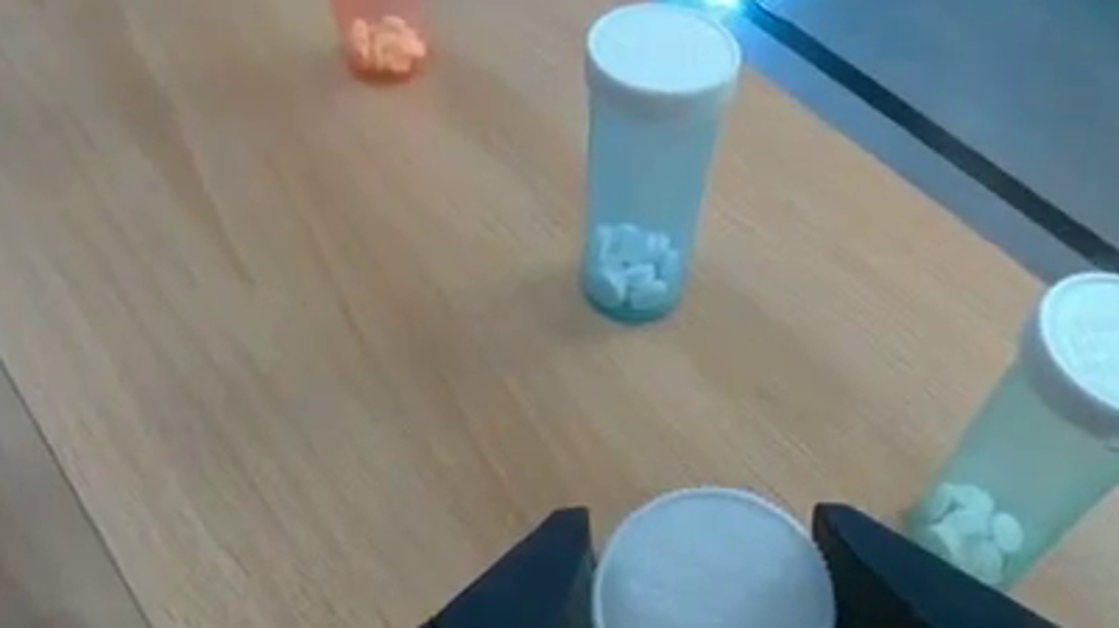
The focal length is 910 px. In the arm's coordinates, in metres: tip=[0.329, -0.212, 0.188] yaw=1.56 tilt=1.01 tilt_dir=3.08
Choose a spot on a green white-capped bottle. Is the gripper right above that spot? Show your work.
Green white-capped bottle: pixel (696, 621)
Spot straight below the gripper: (717, 541)
Offset right in the picture ≈ -0.005 m
Offset up in the picture ≈ -0.014 m
Picture right, in the arm's axes = (cos(yaw), sin(yaw)) = (cos(1.56), sin(1.56)) = (0.011, 1.000)
Picture up, in the arm's axes = (-sin(yaw), cos(yaw)) = (-1.000, 0.011)
Move = offset right × picture right + offset up × picture up = -0.005 × (0.011, 1.000) + (-0.014) × (-1.000, 0.011) = (0.014, -0.005) m
New position = tip + move = (0.329, -0.212) + (0.014, -0.005) = (0.343, -0.217) m
Length of the move = √(0.014² + (-0.005)²) = 0.015 m
Lined up (within 0.02 m)? 0.015 < 0.02, so yes
